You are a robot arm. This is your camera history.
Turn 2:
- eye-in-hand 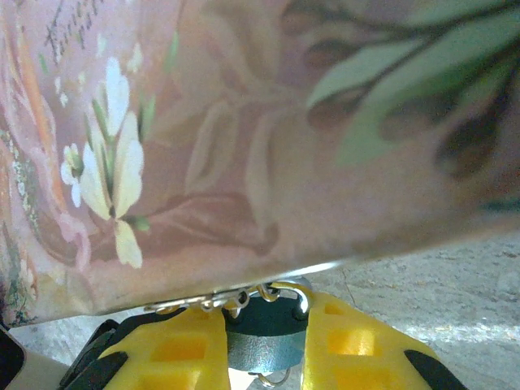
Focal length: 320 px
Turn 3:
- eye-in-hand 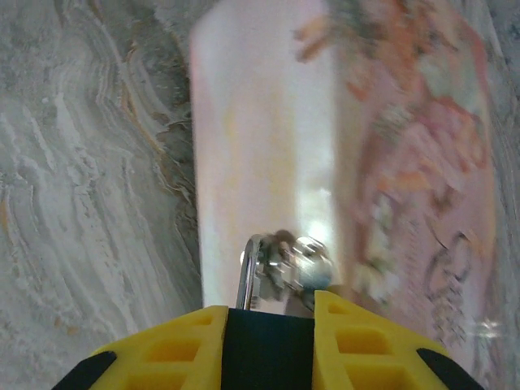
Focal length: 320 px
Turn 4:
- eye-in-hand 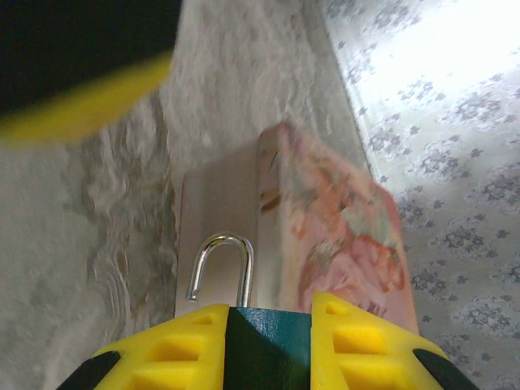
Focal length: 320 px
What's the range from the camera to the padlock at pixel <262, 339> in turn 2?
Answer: Its depth is about 3.5 in.
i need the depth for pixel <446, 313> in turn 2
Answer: The depth is 4.3 in.
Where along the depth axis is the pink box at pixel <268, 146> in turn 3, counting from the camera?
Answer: 4.2 in from the camera.
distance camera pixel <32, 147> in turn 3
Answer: Roughly 6.0 in.
